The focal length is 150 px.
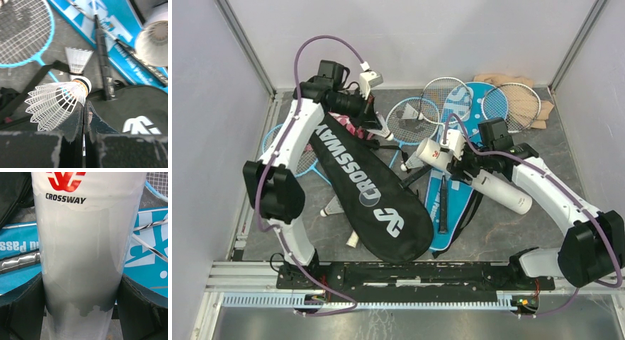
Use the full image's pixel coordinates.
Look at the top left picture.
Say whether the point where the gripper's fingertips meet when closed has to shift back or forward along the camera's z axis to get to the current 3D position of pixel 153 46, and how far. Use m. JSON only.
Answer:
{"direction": "forward", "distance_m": 0.068}

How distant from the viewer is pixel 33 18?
33.2 centimetres

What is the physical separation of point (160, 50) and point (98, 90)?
176 millimetres

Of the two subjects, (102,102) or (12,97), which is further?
(102,102)

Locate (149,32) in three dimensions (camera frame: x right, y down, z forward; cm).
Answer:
(8.9, -7.0, 20.4)

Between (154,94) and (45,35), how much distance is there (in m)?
0.317

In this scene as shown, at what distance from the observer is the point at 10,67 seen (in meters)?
0.307

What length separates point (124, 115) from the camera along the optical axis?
375 mm

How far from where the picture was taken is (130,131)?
372 mm

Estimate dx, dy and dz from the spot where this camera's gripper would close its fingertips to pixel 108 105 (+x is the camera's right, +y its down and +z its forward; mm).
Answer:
(58, 33, 210)

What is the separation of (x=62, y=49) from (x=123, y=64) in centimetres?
16.3

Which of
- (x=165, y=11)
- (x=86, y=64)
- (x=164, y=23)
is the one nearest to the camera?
(x=164, y=23)

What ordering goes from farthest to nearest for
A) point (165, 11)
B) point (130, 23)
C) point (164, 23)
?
point (130, 23) → point (165, 11) → point (164, 23)

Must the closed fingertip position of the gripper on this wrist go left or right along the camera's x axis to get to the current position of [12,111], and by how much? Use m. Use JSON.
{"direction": "left", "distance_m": 0.139}

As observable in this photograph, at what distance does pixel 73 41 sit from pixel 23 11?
0.410 ft

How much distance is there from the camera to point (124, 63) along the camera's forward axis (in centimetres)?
40.1

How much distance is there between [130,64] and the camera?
1.334ft

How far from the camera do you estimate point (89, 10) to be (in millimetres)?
369

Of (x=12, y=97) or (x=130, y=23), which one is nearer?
(x=12, y=97)

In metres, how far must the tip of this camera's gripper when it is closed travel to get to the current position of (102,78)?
0.202

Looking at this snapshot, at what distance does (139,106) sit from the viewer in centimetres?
39.1

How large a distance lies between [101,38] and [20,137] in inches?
13.04

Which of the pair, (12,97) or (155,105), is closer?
(12,97)

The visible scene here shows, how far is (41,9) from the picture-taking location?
33.8 cm

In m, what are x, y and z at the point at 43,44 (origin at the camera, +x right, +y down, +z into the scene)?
(-0.089, -0.086, 0.333)

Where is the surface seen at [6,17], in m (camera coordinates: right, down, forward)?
(-0.162, -0.138, 0.316)

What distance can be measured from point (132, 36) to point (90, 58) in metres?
0.138
